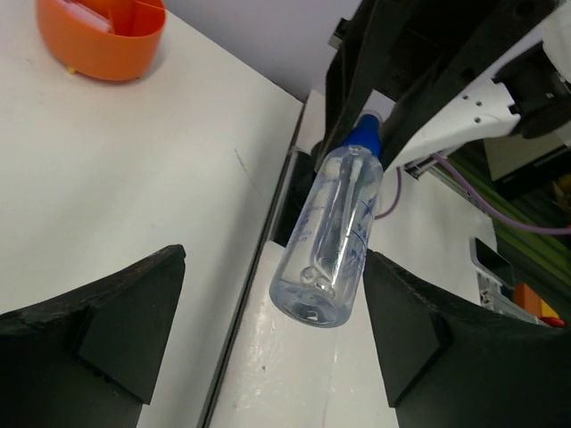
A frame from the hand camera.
distance from fingertips to the blue cap ... 88 millimeters.
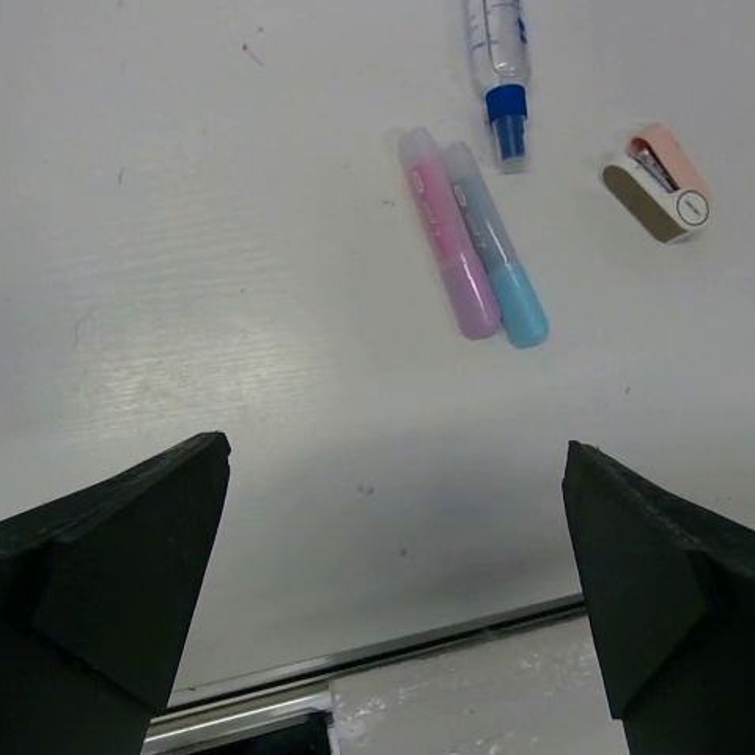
distance from fingertips to the pink marker located at (x=467, y=283) ... 201 millimeters.
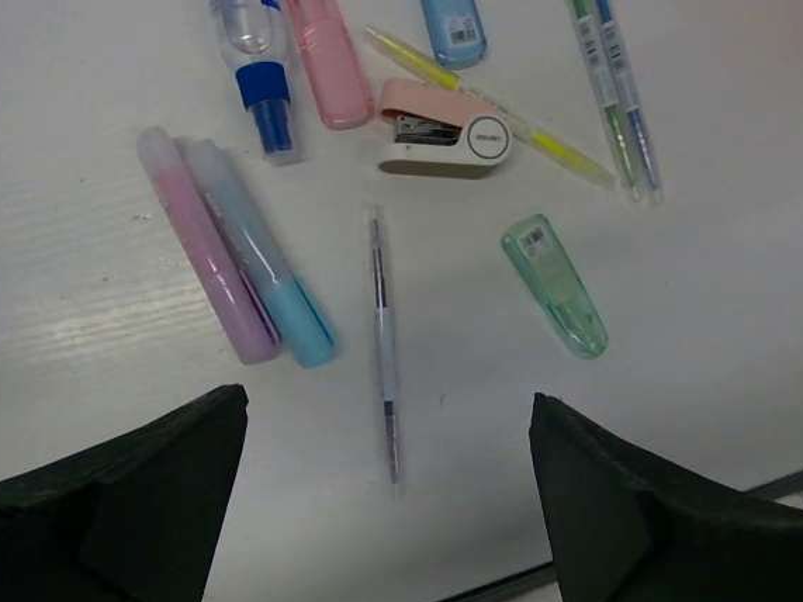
distance from fingertips to the yellow pen located at (x=401, y=52) ... 208 millimeters.
